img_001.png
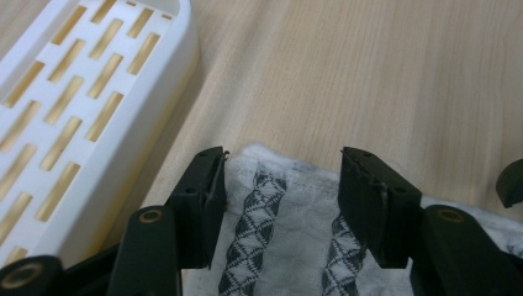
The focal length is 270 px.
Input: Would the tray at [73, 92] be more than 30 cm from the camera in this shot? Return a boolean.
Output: false
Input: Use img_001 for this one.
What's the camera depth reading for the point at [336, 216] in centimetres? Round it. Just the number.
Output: 11
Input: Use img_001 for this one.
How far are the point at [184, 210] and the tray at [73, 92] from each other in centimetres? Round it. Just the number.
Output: 8
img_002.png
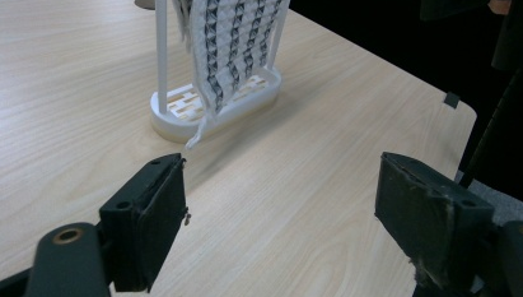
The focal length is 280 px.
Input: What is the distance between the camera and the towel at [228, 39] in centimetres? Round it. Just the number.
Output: 23
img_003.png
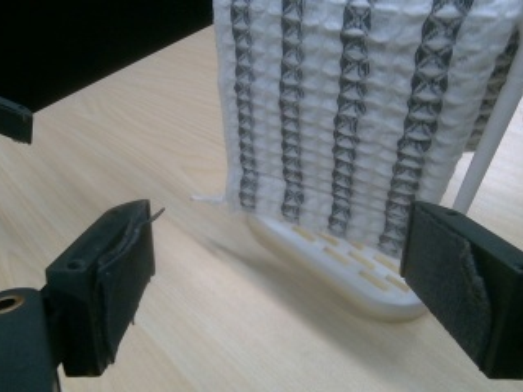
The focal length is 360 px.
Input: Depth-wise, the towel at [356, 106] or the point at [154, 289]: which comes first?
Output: towel at [356, 106]
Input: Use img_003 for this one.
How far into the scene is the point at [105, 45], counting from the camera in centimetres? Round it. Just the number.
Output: 103
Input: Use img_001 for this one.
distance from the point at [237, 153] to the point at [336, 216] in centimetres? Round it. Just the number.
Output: 5
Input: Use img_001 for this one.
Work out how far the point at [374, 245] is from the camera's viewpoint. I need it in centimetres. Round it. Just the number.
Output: 7
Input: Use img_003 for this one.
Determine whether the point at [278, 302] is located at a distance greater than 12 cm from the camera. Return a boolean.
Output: true
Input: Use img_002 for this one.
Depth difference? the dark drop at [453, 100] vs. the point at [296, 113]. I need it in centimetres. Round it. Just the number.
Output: 11
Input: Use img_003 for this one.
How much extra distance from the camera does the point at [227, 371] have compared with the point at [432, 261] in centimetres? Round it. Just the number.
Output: 14
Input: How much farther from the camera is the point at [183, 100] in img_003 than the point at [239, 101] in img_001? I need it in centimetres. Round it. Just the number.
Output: 35
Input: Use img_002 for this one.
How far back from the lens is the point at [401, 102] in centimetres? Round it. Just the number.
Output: 42
